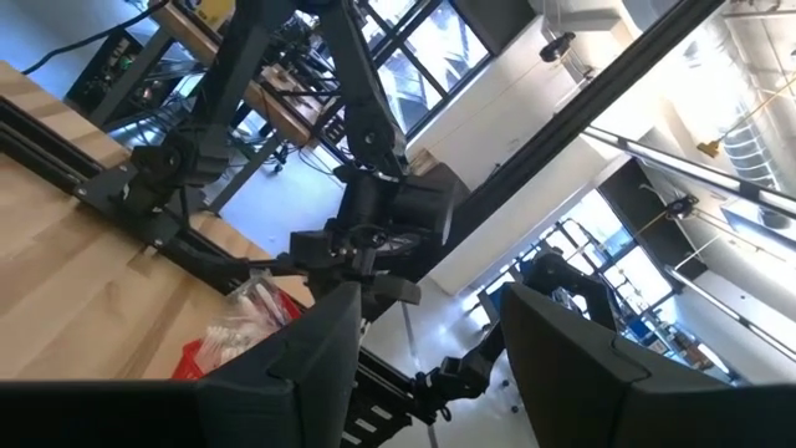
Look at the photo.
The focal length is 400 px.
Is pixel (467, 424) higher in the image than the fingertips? No
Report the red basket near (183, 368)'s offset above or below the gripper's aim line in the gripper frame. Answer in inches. Down by 9in
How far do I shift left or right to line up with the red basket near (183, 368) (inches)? Left by 9in
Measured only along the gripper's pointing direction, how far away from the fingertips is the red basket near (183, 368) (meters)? Around 0.25m
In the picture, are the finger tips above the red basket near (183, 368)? Yes
